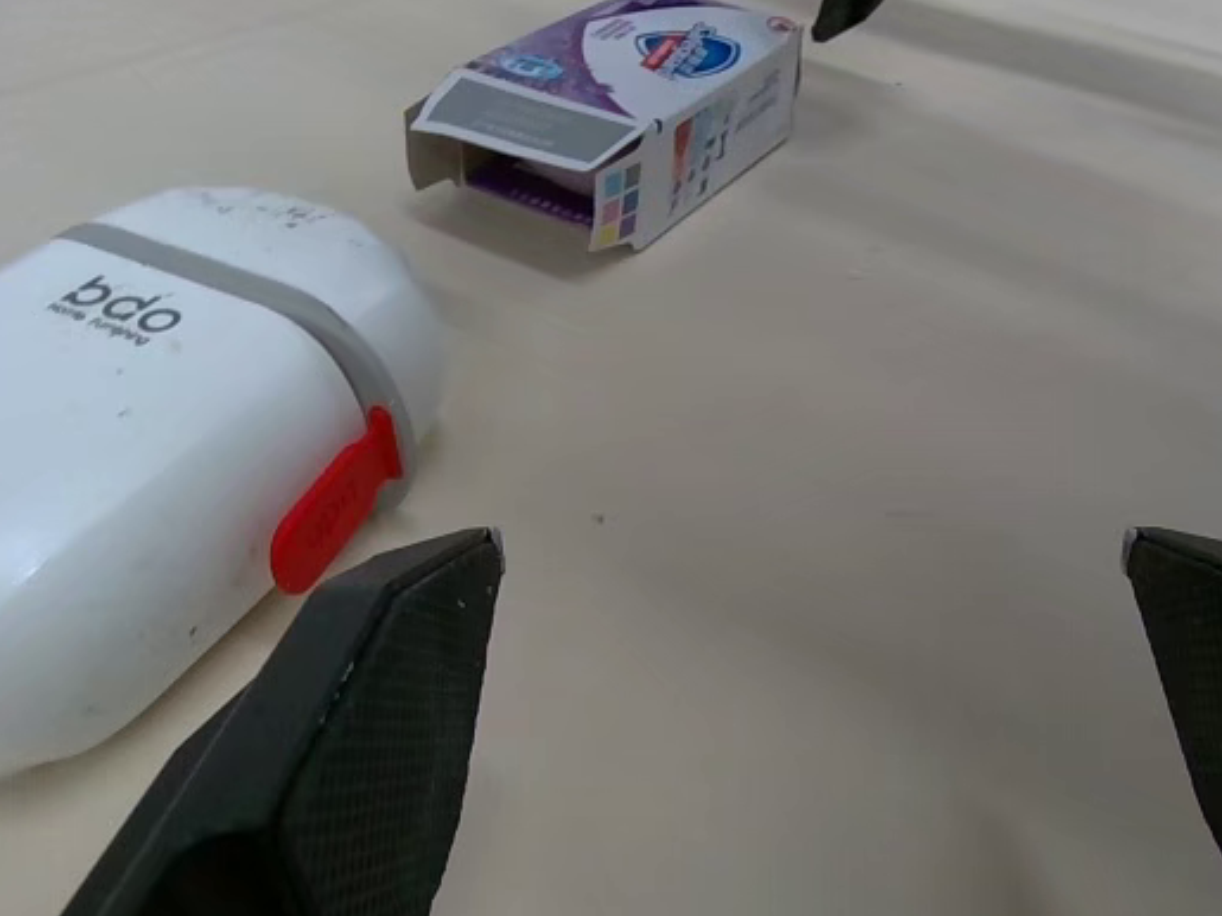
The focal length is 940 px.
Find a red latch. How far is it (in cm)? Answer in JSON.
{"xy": [335, 509], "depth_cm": 14.4}
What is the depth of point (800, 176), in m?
0.300
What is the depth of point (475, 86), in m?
0.231
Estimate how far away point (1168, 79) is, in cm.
40.8
